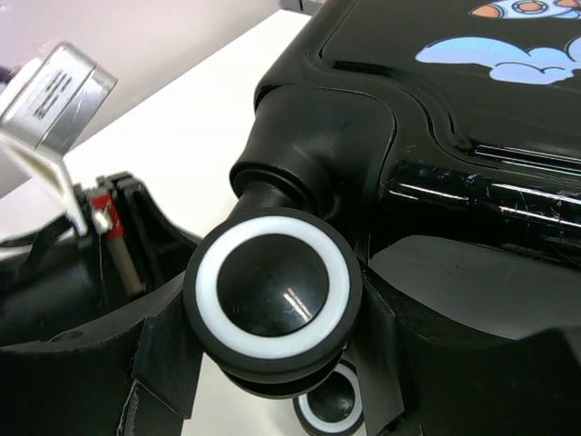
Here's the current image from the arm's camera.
Looking at this photo, is the spot at (96, 222) farther from the camera than the black-and-white wheel located at (272, 295)? yes
Looking at this photo, is the spot at (209, 127) farther from the camera than the spot at (309, 14)? no
Looking at this photo, is the spot at (85, 348) farther from the camera than the spot at (398, 240)? no
Looking at this photo, is the spot at (172, 14) farther from the camera than the spot at (531, 112)? yes
Say how far the black-and-white wheel located at (272, 295) is from the spot at (172, 14). Report lengths in centimeters. 67.0
